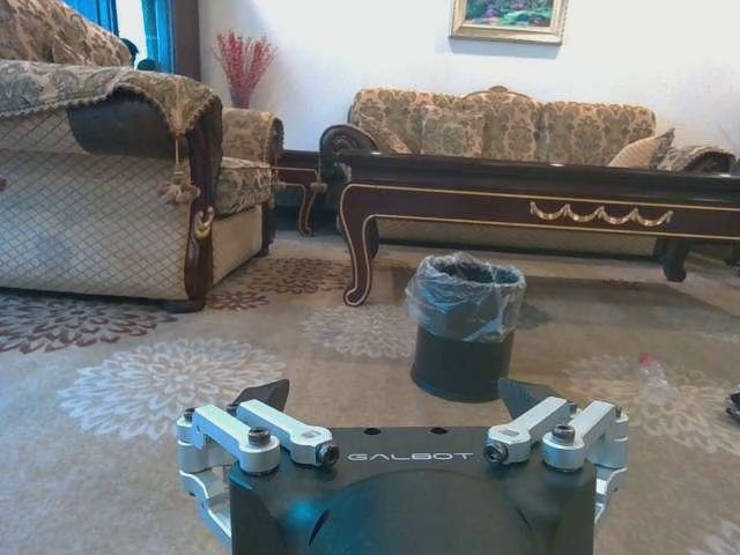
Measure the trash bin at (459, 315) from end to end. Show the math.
True span ≈ 34.4 cm
Endpoints: (443, 397), (472, 256)
Apparent span = √((472 - 443)² + (397 - 256)²) = 144 px
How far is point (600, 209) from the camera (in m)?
1.47
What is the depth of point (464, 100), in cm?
311.5
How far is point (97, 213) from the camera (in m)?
1.30
